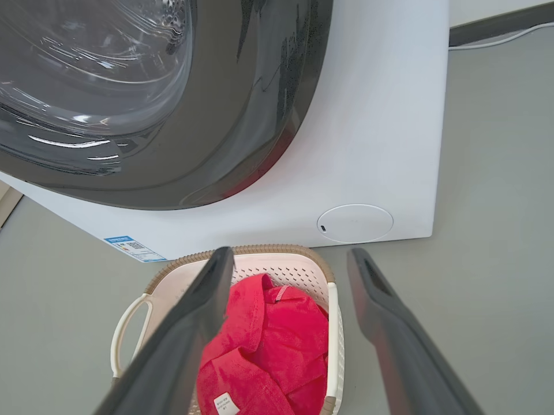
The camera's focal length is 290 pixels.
I'm trying to tell which is farther from the camera, point 426,159 or point 246,88.
Point 426,159
Measure the straight-line distance from point 246,88 to point 220,399. Use centimetres.
36.1cm
Measure point 483,125 to point 44,175, straight line. Use centimetres.
69.2cm
What's the depth of point 483,125 in this frame in centimetres?
50.5cm
I want to know how far point 220,399 is from the camera. Use centimetres.
34.9cm
